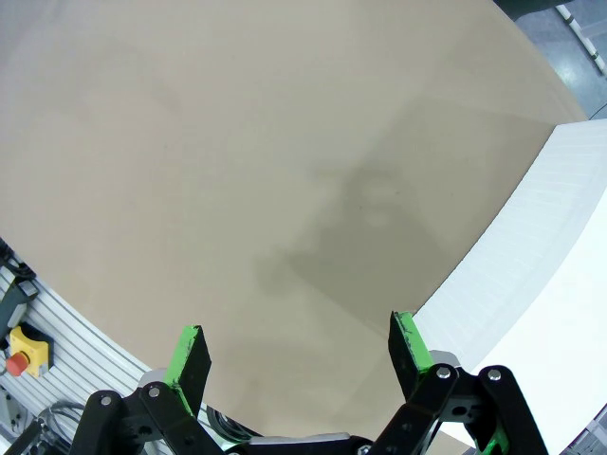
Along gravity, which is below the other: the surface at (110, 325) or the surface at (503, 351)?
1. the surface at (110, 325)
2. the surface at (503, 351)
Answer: 1
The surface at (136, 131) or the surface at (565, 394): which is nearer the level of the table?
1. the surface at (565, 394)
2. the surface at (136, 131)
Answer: 2
